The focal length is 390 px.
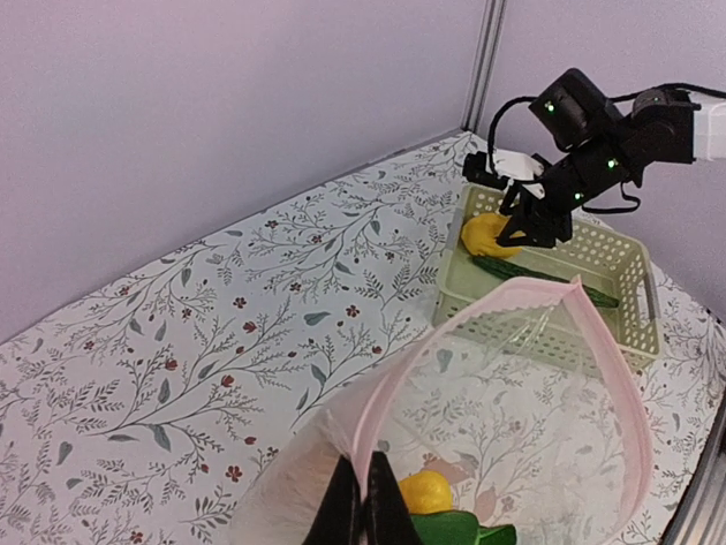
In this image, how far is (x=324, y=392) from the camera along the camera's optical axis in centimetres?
41.2

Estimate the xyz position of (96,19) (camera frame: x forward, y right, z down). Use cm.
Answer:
(27.7, -27.1, -25.7)

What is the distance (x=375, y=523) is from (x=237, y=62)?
0.503m

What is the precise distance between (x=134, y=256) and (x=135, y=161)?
145 mm

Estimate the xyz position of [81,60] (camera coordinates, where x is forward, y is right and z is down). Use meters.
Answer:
(0.295, -0.294, -0.220)

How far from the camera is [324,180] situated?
0.666 meters

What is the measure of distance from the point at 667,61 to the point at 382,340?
2.096 feet

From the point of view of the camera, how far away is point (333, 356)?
44.0 centimetres

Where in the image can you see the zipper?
[625,388]

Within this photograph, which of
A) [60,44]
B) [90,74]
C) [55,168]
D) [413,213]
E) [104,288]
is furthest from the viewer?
[413,213]

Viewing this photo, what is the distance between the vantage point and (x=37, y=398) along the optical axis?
1.171 ft

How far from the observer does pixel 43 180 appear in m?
0.341

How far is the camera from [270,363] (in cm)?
42.7

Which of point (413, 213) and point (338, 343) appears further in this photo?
point (413, 213)

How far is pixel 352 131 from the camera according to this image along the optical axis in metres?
0.637

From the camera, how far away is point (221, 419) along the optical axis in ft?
1.240

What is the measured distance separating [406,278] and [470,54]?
51.3 centimetres
